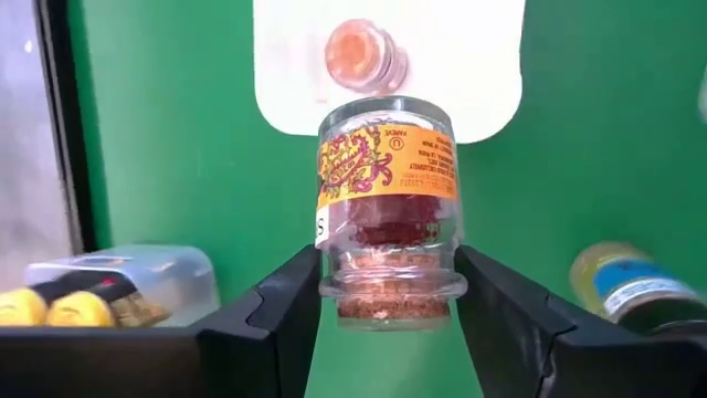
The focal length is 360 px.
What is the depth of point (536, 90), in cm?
22.6
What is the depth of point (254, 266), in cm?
32.7
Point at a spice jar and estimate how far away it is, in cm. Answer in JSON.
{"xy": [389, 209], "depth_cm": 9.1}
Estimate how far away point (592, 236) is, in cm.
23.1
